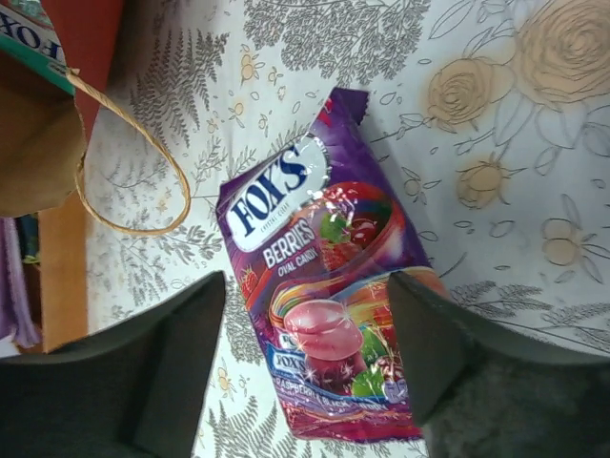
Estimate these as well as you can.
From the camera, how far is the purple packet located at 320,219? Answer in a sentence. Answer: Its depth is about 16.9 cm.
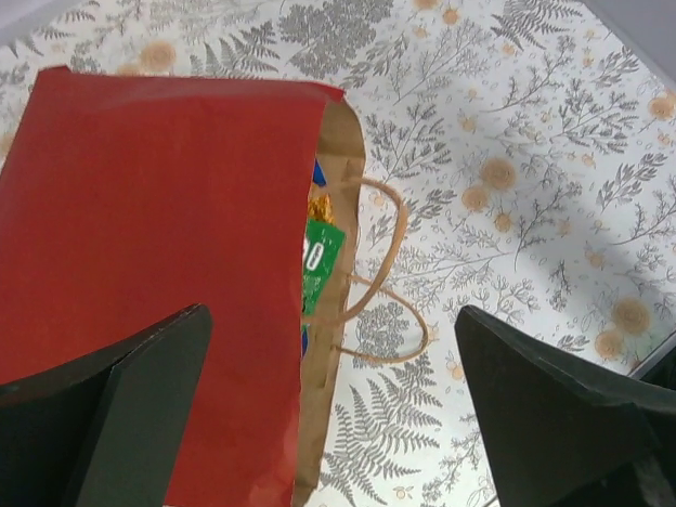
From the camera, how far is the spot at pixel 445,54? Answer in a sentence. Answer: Its depth is about 49.9 cm.
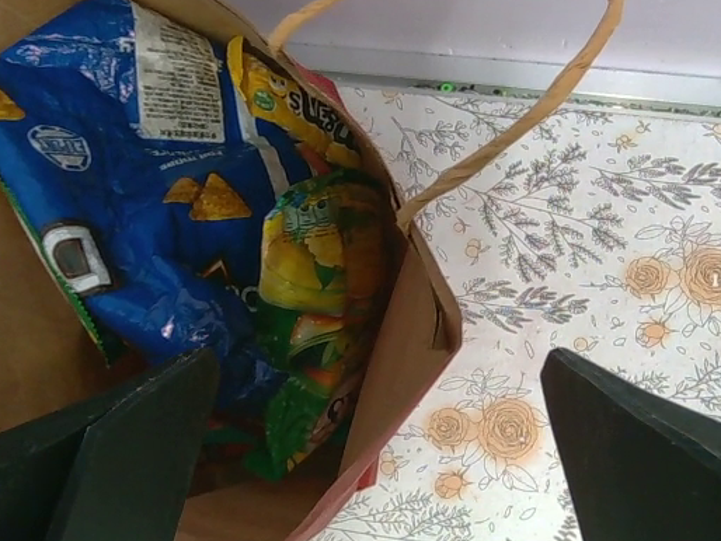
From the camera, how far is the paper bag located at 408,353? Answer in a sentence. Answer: Its depth is about 18.4 cm.
